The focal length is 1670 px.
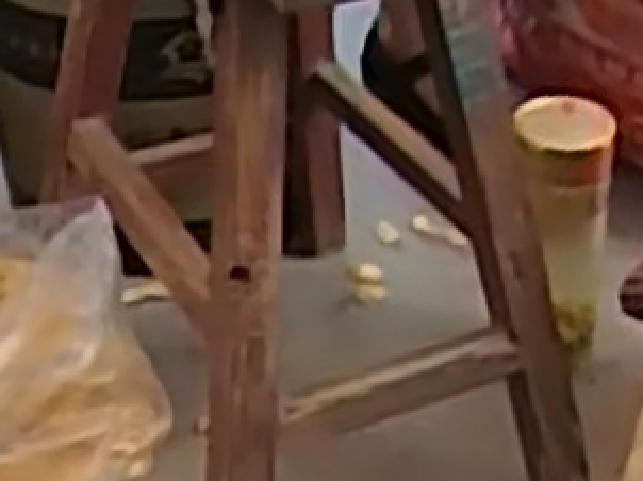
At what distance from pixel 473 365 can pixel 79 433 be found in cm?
26.2

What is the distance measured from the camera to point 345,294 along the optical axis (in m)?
1.314

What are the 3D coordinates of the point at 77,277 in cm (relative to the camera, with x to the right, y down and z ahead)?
(-16.7, 2.6, 113.7)

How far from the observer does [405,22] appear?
1477 mm

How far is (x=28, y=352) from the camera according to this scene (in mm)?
1072

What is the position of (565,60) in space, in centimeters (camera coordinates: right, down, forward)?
(20.3, -15.0, 140.4)

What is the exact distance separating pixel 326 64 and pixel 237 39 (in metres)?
0.301

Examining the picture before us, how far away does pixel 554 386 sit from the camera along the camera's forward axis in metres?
1.060

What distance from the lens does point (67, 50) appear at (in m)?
1.151

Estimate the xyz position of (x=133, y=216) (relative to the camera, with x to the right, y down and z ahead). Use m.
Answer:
(-0.127, -0.016, 1.115)

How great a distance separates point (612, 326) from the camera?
1213mm

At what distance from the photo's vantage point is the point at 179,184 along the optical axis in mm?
1236

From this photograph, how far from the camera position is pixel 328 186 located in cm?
131.1

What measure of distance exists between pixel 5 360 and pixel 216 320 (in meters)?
0.169

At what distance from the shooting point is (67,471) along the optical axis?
1071mm

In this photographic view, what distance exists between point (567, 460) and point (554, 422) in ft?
0.121
